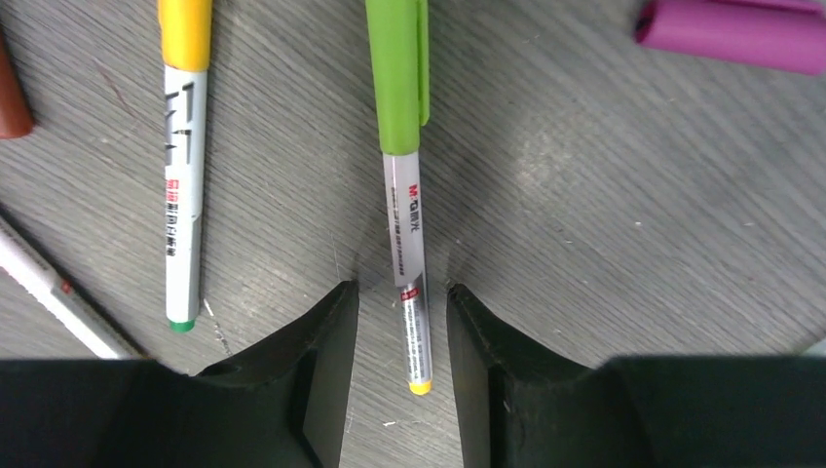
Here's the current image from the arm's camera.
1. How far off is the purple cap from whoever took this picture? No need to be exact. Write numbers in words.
nine centimetres
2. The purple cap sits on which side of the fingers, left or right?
right
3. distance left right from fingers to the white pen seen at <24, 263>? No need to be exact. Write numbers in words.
thirteen centimetres left
